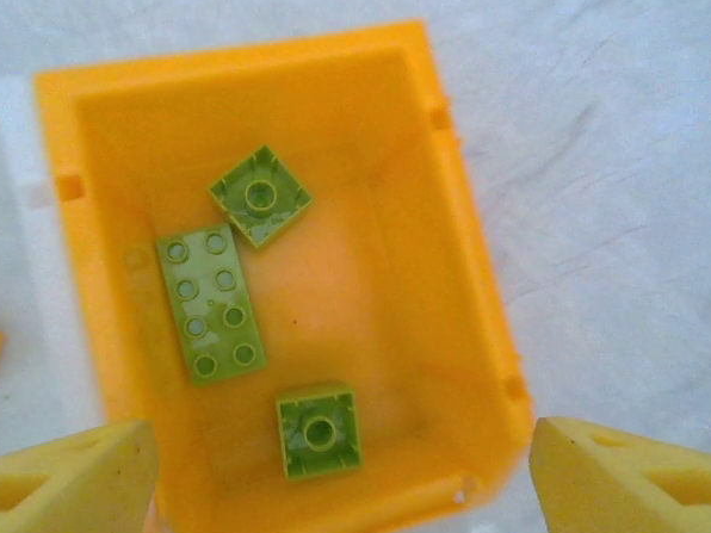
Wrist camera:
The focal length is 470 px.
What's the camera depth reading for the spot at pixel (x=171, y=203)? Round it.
I'd estimate 8 inches.
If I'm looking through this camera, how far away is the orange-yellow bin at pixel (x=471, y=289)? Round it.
6 inches or so.
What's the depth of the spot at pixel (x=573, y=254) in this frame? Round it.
About 10 inches.
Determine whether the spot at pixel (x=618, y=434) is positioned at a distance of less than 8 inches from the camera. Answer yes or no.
yes
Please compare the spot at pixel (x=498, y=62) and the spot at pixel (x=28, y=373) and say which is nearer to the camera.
The spot at pixel (x=28, y=373) is closer to the camera.
